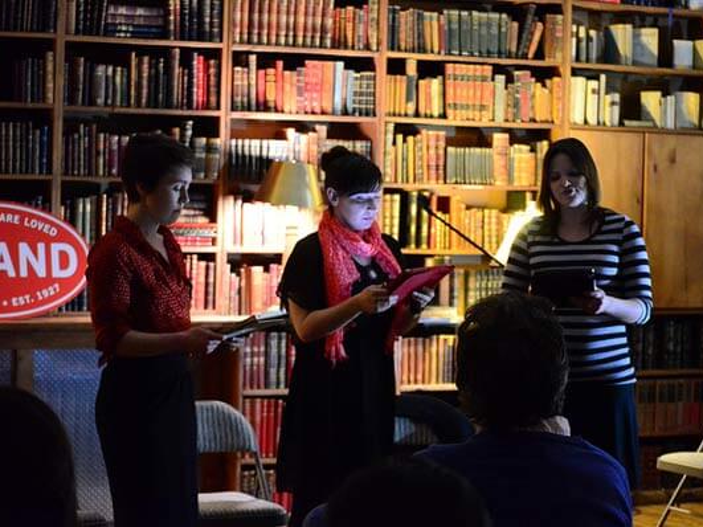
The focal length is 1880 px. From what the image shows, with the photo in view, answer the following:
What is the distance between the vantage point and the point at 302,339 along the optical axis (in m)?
4.90

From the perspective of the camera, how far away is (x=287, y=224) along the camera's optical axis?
8.58m

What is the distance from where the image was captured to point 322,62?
8.62m

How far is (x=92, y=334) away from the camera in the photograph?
7040mm

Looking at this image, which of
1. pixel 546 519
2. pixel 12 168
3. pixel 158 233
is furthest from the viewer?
pixel 12 168

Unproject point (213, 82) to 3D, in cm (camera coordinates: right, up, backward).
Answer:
(-62, 81, -849)

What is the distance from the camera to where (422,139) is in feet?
29.0

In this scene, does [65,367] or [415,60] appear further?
[415,60]

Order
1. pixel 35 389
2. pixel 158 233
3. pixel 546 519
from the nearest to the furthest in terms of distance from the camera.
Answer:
pixel 546 519, pixel 158 233, pixel 35 389

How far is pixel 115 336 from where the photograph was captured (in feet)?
13.8

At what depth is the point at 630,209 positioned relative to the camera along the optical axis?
904cm

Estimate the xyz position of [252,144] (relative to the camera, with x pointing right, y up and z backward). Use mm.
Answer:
(-448, 535, -8505)

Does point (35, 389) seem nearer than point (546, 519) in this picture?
No

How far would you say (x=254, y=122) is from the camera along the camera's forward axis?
8.88 m

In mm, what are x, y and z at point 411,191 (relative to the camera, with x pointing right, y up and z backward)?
(281, 341, -8901)

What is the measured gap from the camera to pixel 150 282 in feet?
14.1

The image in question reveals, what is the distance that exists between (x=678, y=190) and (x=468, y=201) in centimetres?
102

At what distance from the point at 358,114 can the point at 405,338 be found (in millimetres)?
1078

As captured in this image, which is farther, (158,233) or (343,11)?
(343,11)

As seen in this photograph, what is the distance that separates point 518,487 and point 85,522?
9.47 ft

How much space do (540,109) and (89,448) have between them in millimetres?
3211

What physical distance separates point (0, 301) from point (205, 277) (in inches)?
52.4

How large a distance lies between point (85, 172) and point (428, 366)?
186cm
